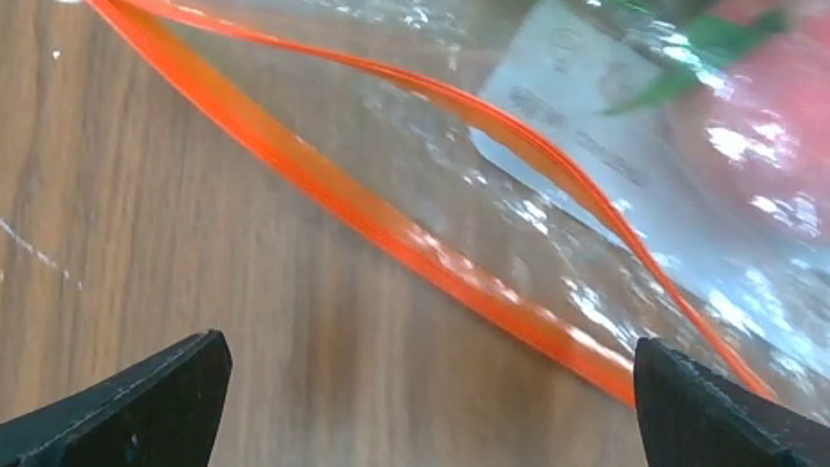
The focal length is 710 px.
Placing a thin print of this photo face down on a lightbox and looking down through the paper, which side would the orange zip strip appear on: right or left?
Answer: Right.
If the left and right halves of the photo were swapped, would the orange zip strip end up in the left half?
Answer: No.
